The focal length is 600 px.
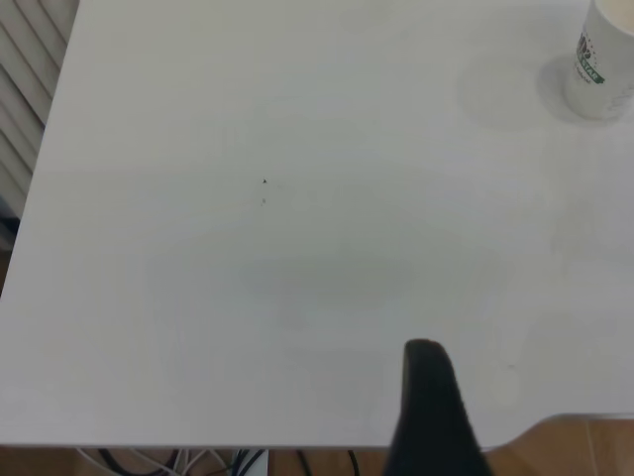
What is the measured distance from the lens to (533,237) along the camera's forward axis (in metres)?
0.513

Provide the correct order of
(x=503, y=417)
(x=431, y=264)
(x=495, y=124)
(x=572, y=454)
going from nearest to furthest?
(x=503, y=417) → (x=431, y=264) → (x=495, y=124) → (x=572, y=454)

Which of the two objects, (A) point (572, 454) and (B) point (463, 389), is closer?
(B) point (463, 389)

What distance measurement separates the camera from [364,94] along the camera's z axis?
0.580 meters

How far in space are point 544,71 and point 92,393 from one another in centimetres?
49.4

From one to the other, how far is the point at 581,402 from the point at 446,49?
13.88 inches

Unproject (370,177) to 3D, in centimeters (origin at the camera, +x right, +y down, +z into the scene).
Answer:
(4.2, -6.1, 53.9)

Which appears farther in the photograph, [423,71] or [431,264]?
[423,71]

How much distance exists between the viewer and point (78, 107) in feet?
1.874

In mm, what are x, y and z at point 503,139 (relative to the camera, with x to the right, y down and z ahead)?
(165, -97, 558)

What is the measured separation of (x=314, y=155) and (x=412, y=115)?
102 millimetres

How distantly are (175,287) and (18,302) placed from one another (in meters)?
0.123

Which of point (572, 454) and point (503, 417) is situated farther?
point (572, 454)

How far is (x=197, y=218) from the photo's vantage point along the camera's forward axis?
51.9cm

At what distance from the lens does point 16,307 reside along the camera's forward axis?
1.583ft

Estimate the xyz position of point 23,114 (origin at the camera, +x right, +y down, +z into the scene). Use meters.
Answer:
(-0.366, -0.160, 0.747)

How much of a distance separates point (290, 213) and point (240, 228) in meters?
0.045

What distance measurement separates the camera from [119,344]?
0.469 m

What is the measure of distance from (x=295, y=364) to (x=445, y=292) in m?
0.134

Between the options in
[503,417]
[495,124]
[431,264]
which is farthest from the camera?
[495,124]

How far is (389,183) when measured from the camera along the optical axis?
0.536 meters

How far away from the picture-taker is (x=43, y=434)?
1.442ft

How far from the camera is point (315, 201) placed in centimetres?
52.7
